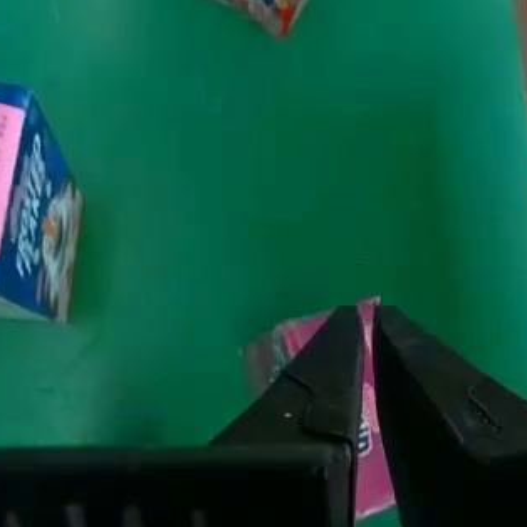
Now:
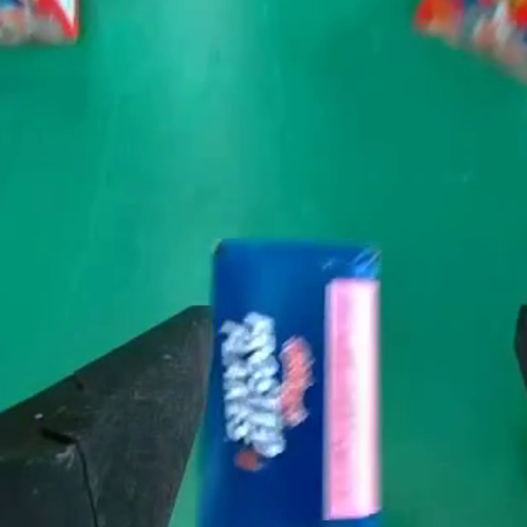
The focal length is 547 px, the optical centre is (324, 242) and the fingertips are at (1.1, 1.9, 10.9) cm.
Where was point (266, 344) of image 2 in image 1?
out of view
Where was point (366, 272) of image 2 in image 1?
[21, 104]
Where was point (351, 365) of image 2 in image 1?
out of view
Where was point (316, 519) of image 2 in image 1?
out of view
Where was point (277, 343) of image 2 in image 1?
out of view
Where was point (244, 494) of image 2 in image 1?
out of view
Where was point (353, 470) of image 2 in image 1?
out of view
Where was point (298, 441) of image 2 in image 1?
out of view
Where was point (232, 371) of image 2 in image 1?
out of view
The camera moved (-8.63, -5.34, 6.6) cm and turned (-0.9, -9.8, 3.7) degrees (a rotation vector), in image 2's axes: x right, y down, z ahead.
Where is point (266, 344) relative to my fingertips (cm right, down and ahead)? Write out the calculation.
Match in image 1: out of view, so can't triangulate
Depth ≈ 12.8 cm
Right of the camera = (x - centre x) * depth / focal length = (266 - 324) * 12.8 / 547 = -1.4 cm
Down from the camera = (y - centre y) * depth / focal length = (344 - 242) * 12.8 / 547 = 2.4 cm
Offset = (right, down, depth) - fingertips = (-1.4, 2.4, 12.8) - (1.1, 1.9, 10.9) = (-2.5, 0.5, 1.9) cm
Between the fingers? no
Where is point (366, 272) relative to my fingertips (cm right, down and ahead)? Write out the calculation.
Match in image 1: (21, 104)
Lens distortion: small
With the camera's turn undone = (21, 104) rotated by (0.9, 9.8, -3.7) degrees = (125, 121)
Shift in x = 125 - 366 = -241 px
Pixels from centre = 125 - 324 = -199 px
Depth = (focal length * move right - pixels from centre * move ahead) / shift = (547 * (-8.63) - (-199) * 6.6) / (-241) = (-4720.61 - (-1313.4)) / (-241) = -3407.21 / (-241) = 14.1 cm
Right of the camera = (x - centre x) * depth / focal length = (366 - 324) * 14.1 / 547 = 1.1 cm
Down from the camera = (y - centre y) * depth / focal length = (272 - 242) * 14.1 / 547 = 0.8 cm
Offset = (right, down, depth) - fingertips = (1.1, 0.8, 14.1) - (1.1, 1.9, 10.9) = (0.0, -1.1, 3.2) cm
Between the fingers? no
